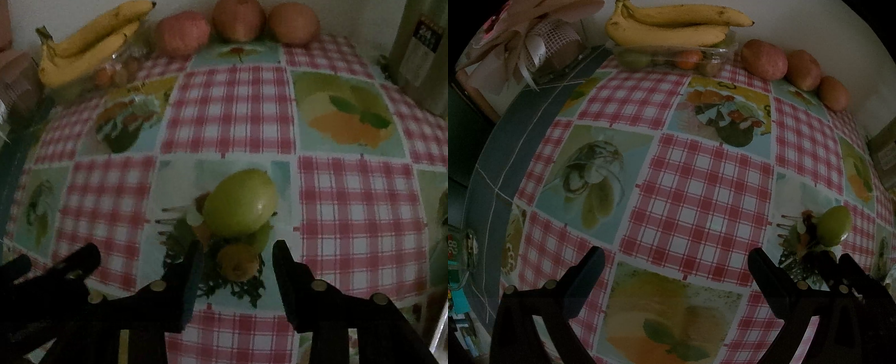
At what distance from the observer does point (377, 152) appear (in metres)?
0.157

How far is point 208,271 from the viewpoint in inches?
5.60

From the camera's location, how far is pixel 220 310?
0.423ft

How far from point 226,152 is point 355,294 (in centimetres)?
15.4

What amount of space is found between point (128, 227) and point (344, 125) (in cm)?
21.7

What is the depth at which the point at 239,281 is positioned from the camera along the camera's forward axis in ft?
0.445

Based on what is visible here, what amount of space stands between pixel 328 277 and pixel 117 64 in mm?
325

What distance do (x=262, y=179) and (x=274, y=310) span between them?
9.0 cm

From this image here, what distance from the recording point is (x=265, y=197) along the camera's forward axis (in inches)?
4.98

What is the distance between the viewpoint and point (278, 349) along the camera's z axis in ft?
0.359

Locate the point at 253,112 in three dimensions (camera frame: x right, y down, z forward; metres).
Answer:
(0.027, -0.067, 0.192)

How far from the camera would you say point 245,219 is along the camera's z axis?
12.6cm

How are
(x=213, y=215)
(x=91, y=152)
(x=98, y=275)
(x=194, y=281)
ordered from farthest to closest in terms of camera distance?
(x=91, y=152) → (x=98, y=275) → (x=213, y=215) → (x=194, y=281)

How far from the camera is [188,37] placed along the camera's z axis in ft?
0.749

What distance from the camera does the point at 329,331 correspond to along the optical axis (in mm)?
49

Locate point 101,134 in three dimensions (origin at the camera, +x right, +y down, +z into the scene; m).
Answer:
(-0.147, -0.058, 0.219)

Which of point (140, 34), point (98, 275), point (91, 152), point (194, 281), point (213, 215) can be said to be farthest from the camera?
point (140, 34)

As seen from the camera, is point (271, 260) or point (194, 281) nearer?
point (194, 281)

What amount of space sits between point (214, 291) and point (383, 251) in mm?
133

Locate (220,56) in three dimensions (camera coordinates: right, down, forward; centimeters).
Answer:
(-0.7, -16.5, 24.6)

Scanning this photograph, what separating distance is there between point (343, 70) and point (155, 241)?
0.280 metres

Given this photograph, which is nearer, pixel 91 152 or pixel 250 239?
pixel 250 239

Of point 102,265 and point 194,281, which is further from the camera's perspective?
point 102,265
